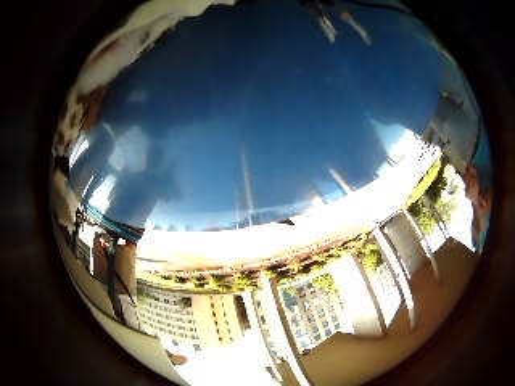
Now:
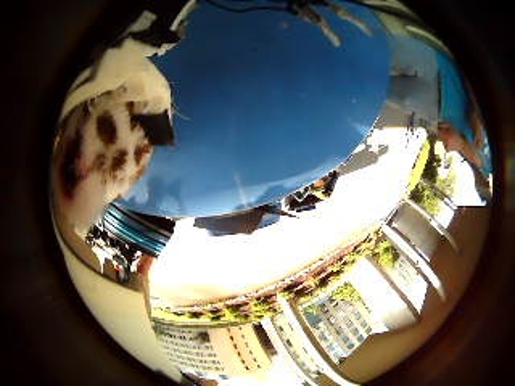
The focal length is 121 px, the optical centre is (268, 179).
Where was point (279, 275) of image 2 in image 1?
[266, 254]
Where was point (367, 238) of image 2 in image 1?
[357, 237]
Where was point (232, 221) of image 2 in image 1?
hidden
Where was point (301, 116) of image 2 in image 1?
[343, 107]
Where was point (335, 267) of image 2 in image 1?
[320, 258]
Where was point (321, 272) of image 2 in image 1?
[306, 259]
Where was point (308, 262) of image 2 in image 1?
[296, 247]
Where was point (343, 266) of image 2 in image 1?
[328, 258]
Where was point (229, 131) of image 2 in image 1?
[165, 127]
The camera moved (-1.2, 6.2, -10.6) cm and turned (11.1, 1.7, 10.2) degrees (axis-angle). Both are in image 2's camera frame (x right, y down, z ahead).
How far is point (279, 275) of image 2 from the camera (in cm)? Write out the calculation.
Same point in image 1: (266, 254)
Lens distortion: too large to triangulate
Depth: about 289.5 cm
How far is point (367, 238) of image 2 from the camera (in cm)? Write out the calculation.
Same point in image 1: (357, 237)
Lens distortion: too large to triangulate
Depth: about 442.9 cm
